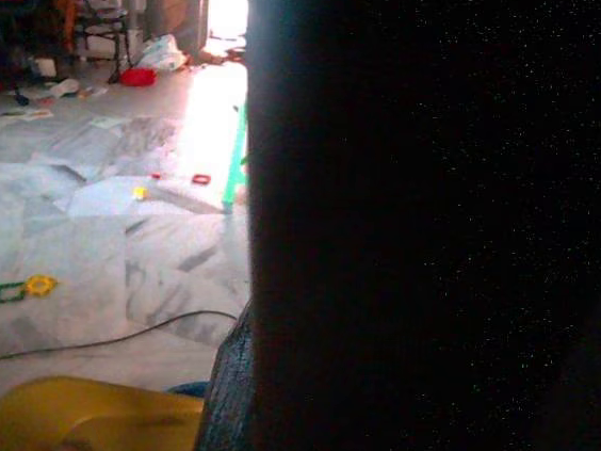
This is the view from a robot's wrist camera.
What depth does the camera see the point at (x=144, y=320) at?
109.9cm
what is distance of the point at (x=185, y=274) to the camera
126.3cm
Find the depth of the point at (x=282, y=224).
5.1cm
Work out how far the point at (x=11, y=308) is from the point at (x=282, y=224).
127.8cm
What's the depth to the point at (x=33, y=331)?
102.9cm
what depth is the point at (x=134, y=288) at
119.2cm
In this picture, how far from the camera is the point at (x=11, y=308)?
107.9cm
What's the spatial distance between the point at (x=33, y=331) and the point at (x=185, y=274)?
40.0cm
